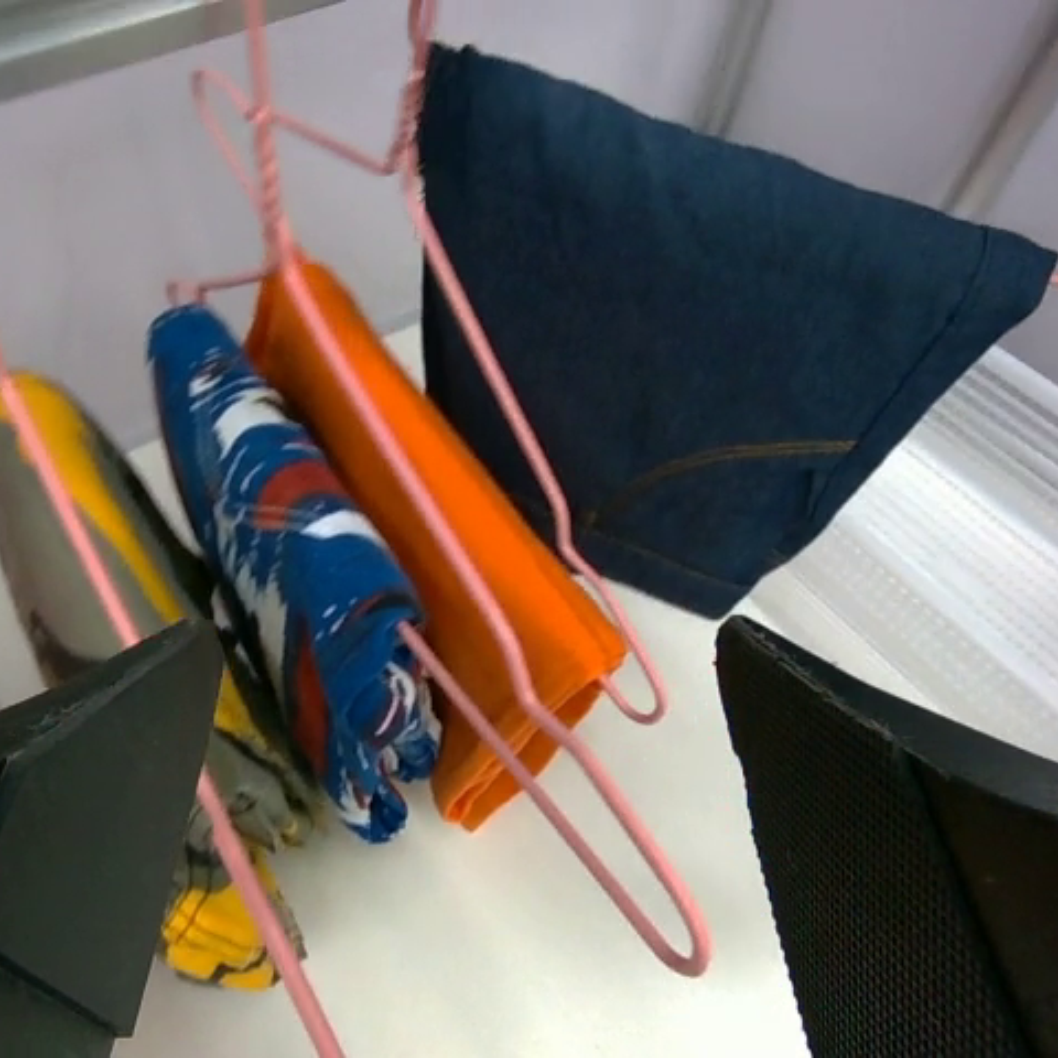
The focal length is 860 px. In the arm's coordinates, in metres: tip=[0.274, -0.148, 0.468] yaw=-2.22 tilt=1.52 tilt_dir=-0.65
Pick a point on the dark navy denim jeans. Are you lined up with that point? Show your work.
Dark navy denim jeans: at (724, 325)
Going straight down, the gripper lands at: (425, 1020)
Error right in the picture: about 0.106 m
Error up in the picture: about 0.192 m
Picture right, in the arm's axes = (cos(yaw), sin(yaw)) = (cos(-2.22), sin(-2.22)) = (-0.605, -0.797)
Picture up, in the arm's axes = (-sin(yaw), cos(yaw)) = (0.797, -0.605)
Move = error right * picture right + error up * picture up = 0.106 * (-0.605, -0.797) + 0.192 * (0.797, -0.605) = (0.089, -0.201) m
Target = tip + move = (0.274, -0.148) + (0.089, -0.201) = (0.363, -0.349) m
Distance to move = sqrt(0.089^2 + (-0.201)^2) = 0.220 m
Lined up (within 0.02 m)? 0.220 >= 0.02, so no
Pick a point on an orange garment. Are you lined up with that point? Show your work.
Orange garment: at (571, 649)
Going straight down, the gripper lands at: (425, 1020)
Error right in the picture: about 0.051 m
Error up in the picture: about 0.093 m
Picture right, in the arm's axes = (cos(yaw), sin(yaw)) = (cos(-2.22), sin(-2.22)) = (-0.605, -0.797)
Picture up, in the arm's axes = (-sin(yaw), cos(yaw)) = (0.797, -0.605)
Move = error right * picture right + error up * picture up = 0.051 * (-0.605, -0.797) + 0.093 * (0.797, -0.605) = (0.043, -0.097) m
Target = tip + move = (0.274, -0.148) + (0.043, -0.097) = (0.317, -0.245) m
Distance to move = sqrt(0.043^2 + (-0.097)^2) = 0.106 m
Lined up (within 0.02 m)? 0.106 >= 0.02, so no
